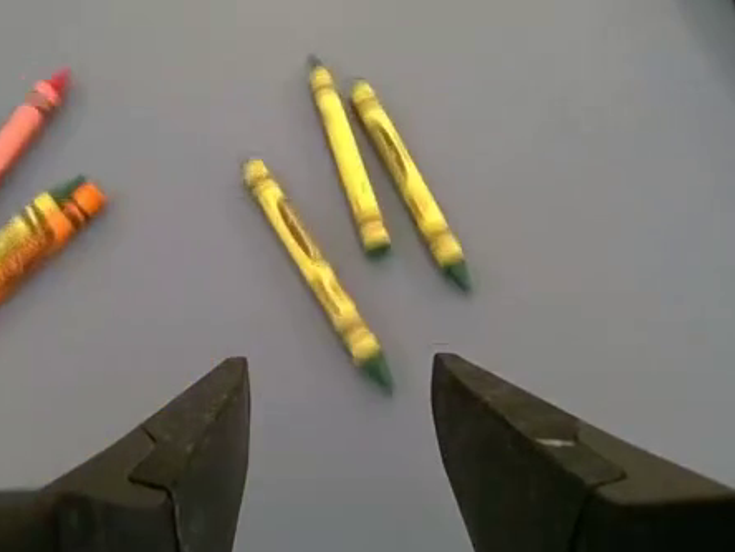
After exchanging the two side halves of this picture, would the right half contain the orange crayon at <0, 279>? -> Yes
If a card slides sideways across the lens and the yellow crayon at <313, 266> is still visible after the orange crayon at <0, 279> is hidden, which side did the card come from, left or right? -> Left
